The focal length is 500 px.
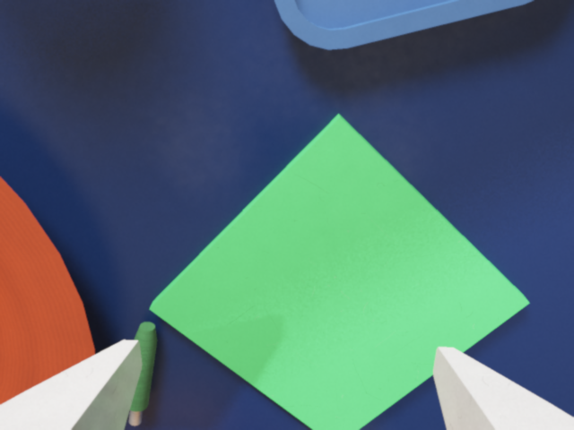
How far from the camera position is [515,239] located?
0.19 metres

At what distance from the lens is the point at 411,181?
0.604ft

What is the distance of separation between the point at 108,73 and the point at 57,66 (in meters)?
0.02

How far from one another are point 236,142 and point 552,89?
0.359ft

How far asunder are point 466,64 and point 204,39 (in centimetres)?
8.8

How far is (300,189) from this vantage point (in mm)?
180

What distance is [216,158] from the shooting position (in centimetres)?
18.2

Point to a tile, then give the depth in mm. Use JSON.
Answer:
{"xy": [337, 287], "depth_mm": 195}

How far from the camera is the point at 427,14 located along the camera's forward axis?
151 mm

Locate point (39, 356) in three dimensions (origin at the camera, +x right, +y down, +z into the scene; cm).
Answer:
(-10.0, 5.7, 20.2)

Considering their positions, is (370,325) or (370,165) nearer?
(370,165)

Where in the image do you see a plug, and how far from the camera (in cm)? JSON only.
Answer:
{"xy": [146, 375], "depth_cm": 21.1}

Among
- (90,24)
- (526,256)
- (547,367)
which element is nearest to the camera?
(90,24)

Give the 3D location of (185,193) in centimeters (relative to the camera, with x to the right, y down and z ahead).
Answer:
(-3.8, -0.8, 18.7)

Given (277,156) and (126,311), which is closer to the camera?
(277,156)

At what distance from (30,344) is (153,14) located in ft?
0.45

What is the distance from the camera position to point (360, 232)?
0.610ft

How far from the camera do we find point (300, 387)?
21.5cm

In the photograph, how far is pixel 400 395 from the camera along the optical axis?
216 mm
